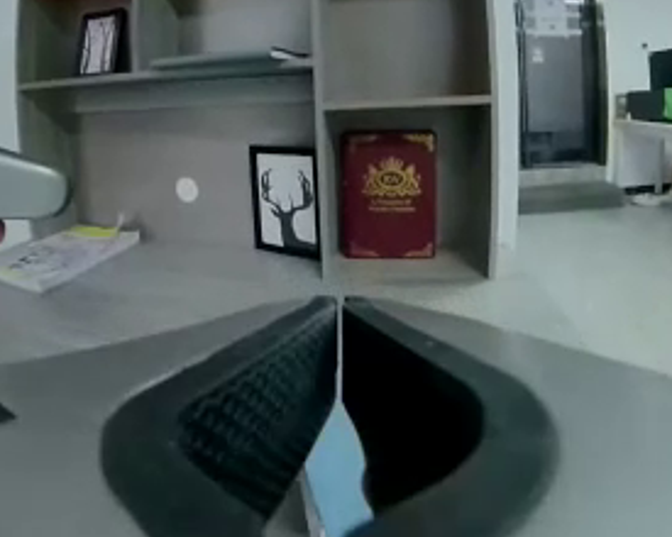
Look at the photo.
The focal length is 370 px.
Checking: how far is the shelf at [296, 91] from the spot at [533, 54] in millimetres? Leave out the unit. 3187
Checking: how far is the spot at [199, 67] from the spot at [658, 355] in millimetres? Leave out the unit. 1794
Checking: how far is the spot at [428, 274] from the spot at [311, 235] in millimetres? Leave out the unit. 210
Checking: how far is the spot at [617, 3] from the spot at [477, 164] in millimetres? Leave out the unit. 3535
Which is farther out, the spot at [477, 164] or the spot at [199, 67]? spot at [477, 164]
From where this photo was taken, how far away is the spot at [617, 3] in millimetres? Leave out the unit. 2226
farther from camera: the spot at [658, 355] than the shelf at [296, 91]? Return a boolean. true
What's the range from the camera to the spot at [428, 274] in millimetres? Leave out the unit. 598
